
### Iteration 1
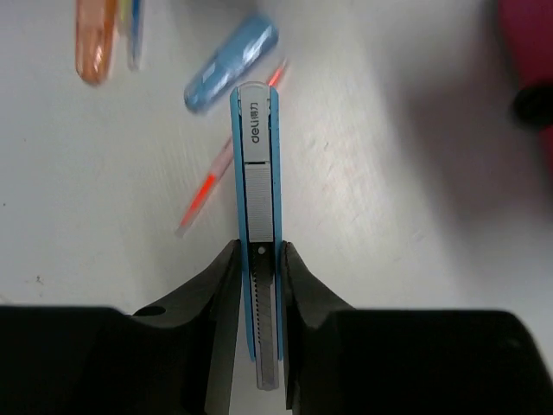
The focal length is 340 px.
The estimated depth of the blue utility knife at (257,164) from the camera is 12.6 cm.
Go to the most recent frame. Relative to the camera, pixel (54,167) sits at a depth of 26.2 cm.

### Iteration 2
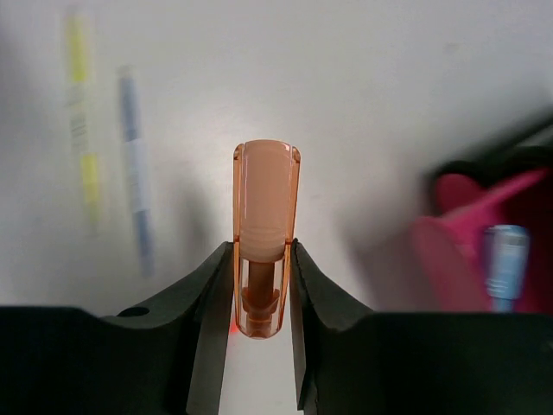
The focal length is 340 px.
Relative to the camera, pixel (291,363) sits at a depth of 26.9 cm.
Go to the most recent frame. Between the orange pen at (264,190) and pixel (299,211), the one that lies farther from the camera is pixel (299,211).
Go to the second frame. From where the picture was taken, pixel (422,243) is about 21.5 cm away.
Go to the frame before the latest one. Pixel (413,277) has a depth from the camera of 25.6 cm.
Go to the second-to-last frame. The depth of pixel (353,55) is 25.4 cm.
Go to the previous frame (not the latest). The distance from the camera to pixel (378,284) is 25.7 cm.
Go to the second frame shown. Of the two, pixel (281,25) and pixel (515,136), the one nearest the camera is pixel (281,25).
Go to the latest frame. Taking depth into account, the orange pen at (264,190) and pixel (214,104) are 15.1 cm apart.
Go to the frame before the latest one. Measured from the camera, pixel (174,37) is 25.7 cm away.
